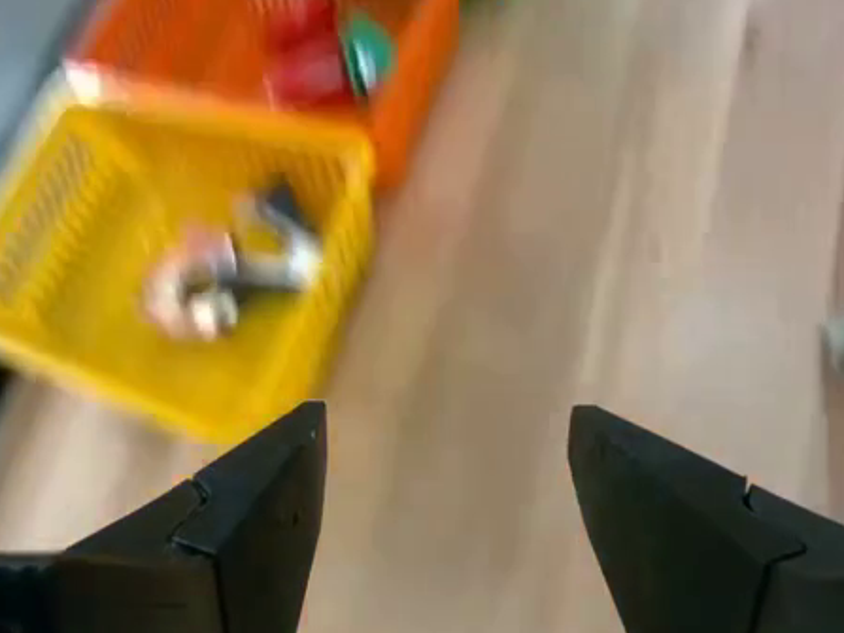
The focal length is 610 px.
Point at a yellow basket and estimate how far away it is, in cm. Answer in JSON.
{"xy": [127, 172], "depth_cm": 28.4}
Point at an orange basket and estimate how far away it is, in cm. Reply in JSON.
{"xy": [178, 38], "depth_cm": 29.5}
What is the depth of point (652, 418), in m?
0.216
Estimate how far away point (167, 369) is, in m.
0.264
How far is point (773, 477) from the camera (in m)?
0.201
